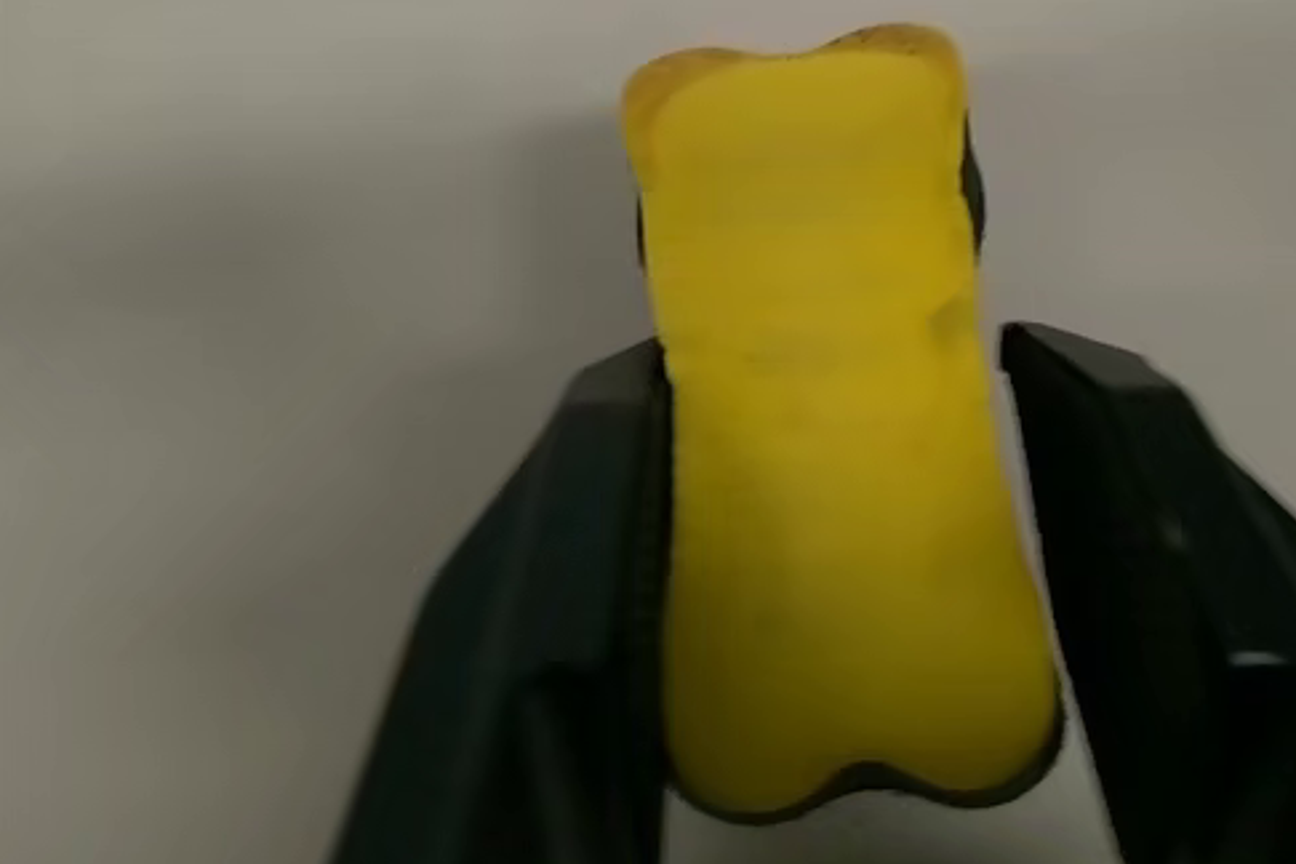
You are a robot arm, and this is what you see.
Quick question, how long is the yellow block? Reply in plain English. Judging from the image, the yellow block is about 62 millimeters long.
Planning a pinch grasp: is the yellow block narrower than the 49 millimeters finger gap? Yes
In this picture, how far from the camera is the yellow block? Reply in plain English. The camera sees the yellow block at a depth of 79 millimeters.
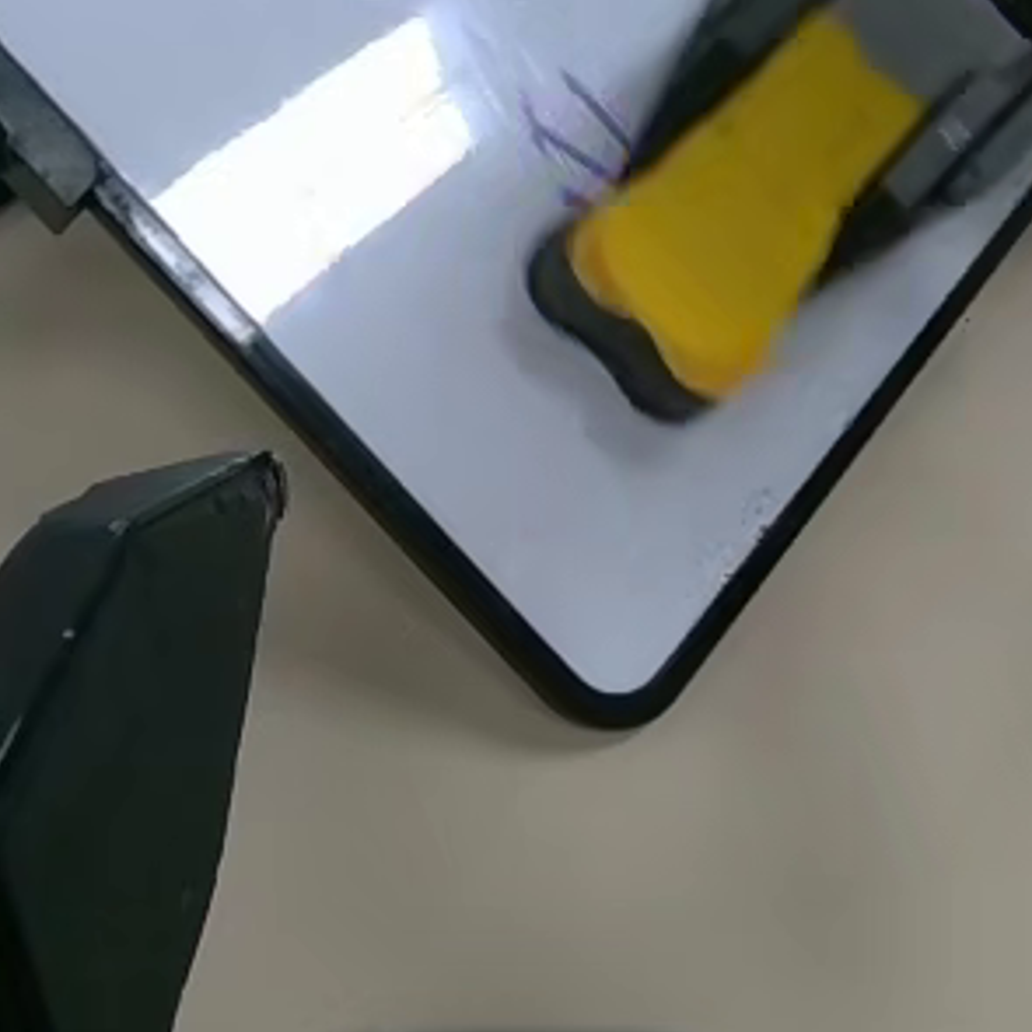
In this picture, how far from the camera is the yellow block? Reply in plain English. The camera sees the yellow block at a depth of 202 millimeters.
